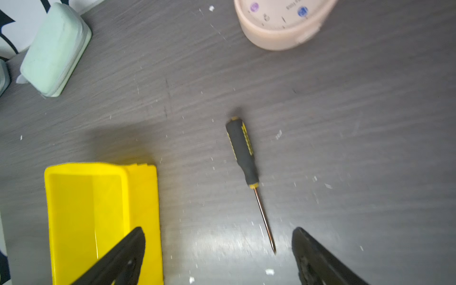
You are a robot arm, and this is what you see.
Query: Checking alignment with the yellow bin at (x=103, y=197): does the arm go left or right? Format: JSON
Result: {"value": "left"}
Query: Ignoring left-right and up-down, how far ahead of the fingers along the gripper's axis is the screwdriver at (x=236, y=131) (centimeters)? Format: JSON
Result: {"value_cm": 14.0}
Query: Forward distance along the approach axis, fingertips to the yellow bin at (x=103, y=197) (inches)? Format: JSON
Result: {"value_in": 7.2}
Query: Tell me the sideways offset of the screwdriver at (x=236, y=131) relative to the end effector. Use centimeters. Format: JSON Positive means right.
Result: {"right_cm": 2.3}
